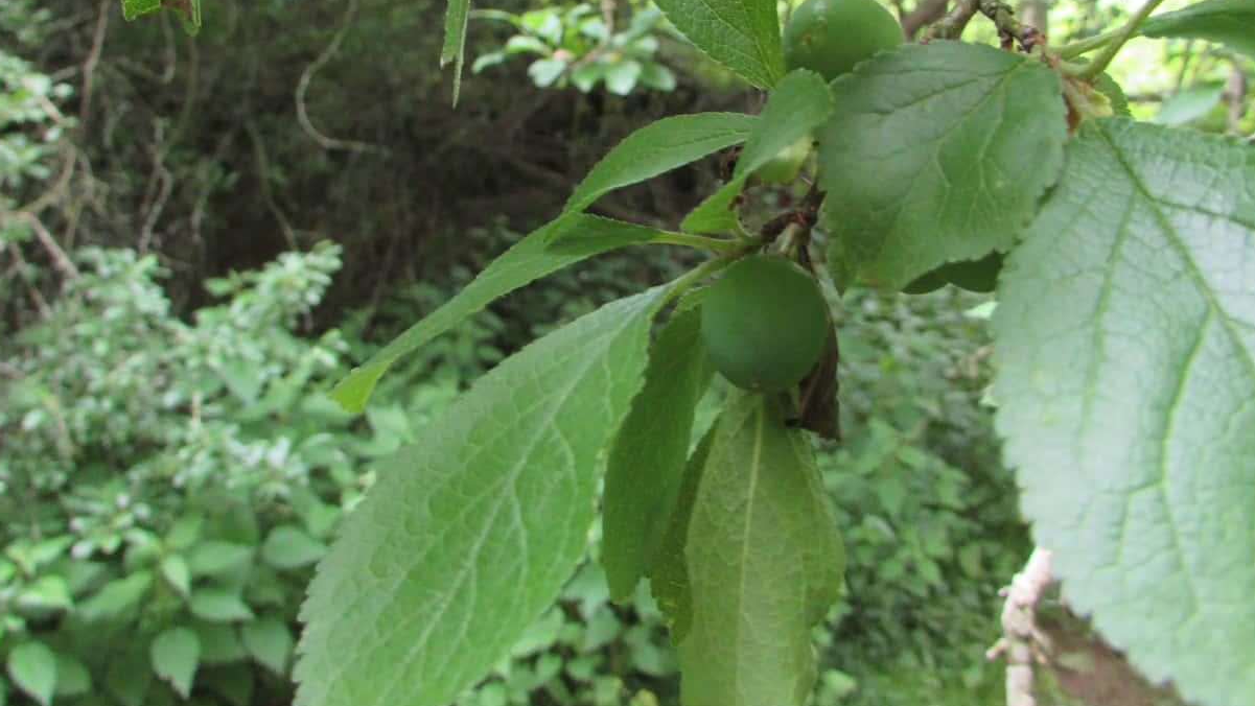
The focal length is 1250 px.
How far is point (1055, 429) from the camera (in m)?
0.14
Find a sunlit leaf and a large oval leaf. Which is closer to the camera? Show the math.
Sunlit leaf: pixel (496, 284), depth ≈ 18.2 cm
Large oval leaf: pixel (936, 158), depth ≈ 16.0 cm
Comparison: 16.0 < 18.2
Answer: large oval leaf
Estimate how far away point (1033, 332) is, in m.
0.14
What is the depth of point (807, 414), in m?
0.19
